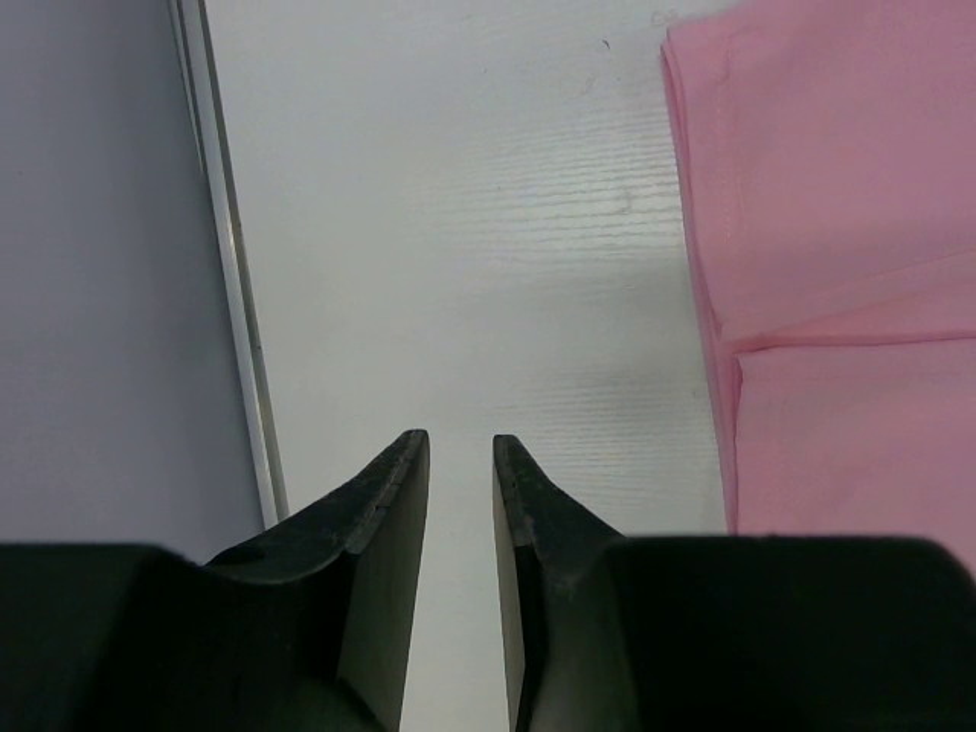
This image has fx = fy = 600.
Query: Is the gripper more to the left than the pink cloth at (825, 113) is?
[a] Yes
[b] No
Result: [a]
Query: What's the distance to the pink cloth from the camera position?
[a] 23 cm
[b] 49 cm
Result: [a]
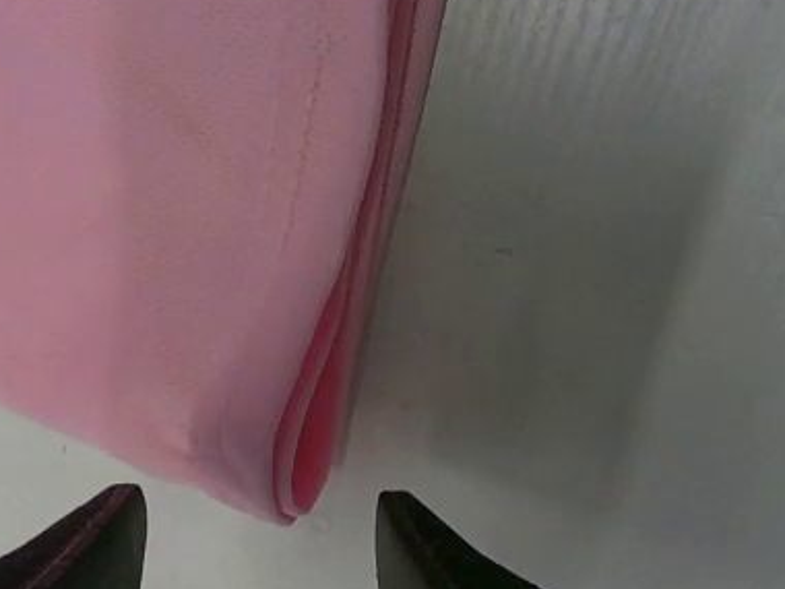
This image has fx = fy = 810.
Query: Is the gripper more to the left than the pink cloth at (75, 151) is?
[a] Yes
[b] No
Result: [b]
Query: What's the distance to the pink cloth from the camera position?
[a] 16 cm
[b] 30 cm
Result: [a]
